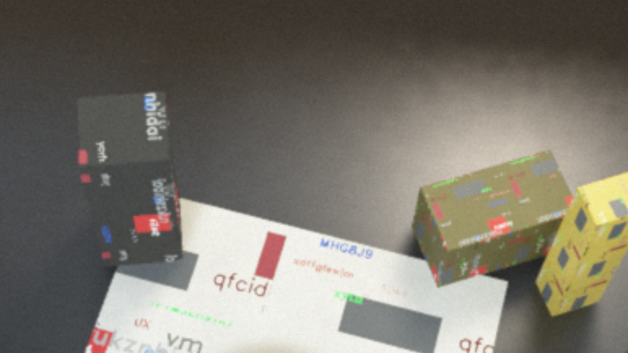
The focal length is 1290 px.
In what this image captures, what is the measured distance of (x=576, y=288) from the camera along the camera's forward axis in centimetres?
115.4

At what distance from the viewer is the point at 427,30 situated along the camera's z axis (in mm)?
1353

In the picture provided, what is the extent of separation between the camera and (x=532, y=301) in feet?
3.959

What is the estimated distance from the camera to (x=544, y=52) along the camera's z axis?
1.343 m

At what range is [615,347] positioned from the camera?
1187 millimetres

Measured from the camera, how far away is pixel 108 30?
134.3 centimetres

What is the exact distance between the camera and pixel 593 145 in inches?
50.81

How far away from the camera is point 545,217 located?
1.160 m

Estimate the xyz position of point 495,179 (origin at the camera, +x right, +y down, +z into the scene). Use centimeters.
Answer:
(16.4, 0.3, 117.7)

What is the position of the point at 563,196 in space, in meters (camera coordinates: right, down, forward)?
(0.224, 0.018, 1.171)

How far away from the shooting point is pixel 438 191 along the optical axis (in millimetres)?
1170
